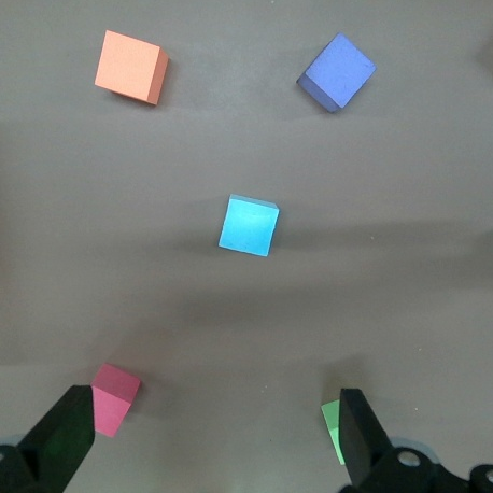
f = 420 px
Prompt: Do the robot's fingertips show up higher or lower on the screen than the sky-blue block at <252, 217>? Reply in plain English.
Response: In the photo, the robot's fingertips appear lower than the sky-blue block at <252, 217>.

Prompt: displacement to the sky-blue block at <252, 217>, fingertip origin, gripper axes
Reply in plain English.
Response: 1.9 centimeters to the right, 5.8 centimeters up and 33.9 centimeters forward, gripper frame.

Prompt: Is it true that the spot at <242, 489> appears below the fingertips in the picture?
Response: Yes.

